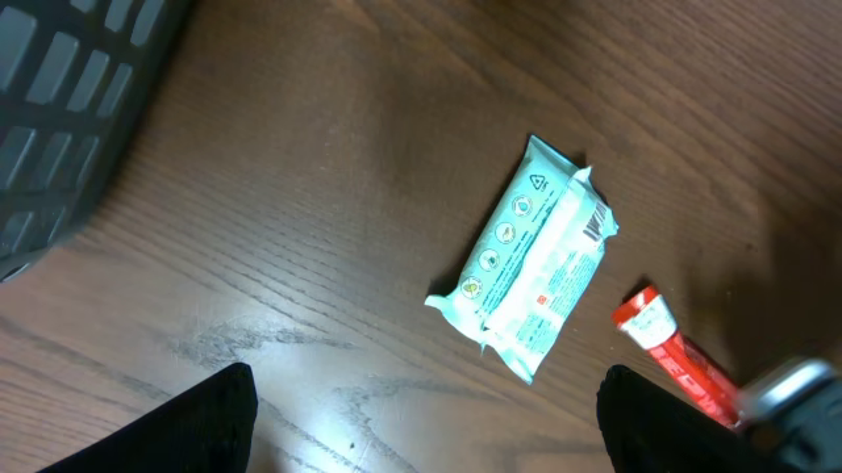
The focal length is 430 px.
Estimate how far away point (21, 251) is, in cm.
18.4
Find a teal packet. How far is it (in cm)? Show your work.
Pixel: (540, 250)
Edges: (478, 342), (590, 168)
Size in pixels = √((590 − 478)² + (342 − 168)²) = 207 px
True size ≈ 12.8 cm
Distance = focal length × true size ÷ size in pixels = 430 × 12.8 ÷ 207 = 26.6 cm
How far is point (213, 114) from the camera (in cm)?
24.7
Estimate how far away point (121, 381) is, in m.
0.26
